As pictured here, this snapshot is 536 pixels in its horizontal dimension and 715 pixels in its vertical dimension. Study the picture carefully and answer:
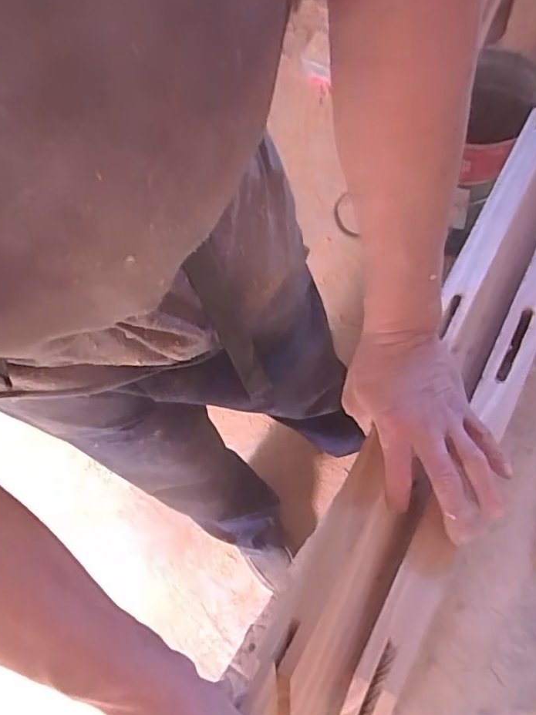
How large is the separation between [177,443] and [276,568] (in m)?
0.539

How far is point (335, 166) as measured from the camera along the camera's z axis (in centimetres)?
150.6

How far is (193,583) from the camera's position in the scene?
3.976ft

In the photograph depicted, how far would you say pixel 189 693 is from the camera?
31.8cm

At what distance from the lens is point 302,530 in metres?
1.149

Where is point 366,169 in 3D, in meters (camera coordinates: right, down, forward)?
(0.068, -0.122, 0.372)

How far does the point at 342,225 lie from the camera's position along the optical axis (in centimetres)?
151.6

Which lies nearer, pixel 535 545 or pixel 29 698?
pixel 535 545

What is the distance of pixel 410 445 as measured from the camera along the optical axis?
15.99 inches

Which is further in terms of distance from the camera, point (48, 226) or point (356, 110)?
point (356, 110)

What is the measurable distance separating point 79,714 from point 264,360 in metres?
0.963

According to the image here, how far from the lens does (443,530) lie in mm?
398

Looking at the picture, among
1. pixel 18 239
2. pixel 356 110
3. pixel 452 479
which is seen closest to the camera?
pixel 18 239

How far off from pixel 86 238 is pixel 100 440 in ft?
1.281

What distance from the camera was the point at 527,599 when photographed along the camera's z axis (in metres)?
0.435

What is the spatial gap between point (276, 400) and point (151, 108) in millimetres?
516

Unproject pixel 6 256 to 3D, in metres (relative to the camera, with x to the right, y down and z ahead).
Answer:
(-0.110, -0.041, 0.255)

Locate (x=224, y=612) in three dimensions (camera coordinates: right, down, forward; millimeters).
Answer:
(-97, 575, 1159)

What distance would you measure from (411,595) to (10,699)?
1205 mm

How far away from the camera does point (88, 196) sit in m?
0.255

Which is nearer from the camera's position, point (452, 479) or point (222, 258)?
point (452, 479)

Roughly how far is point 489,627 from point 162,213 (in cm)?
42.2

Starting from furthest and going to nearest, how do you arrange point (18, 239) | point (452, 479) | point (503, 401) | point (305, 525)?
1. point (305, 525)
2. point (503, 401)
3. point (452, 479)
4. point (18, 239)
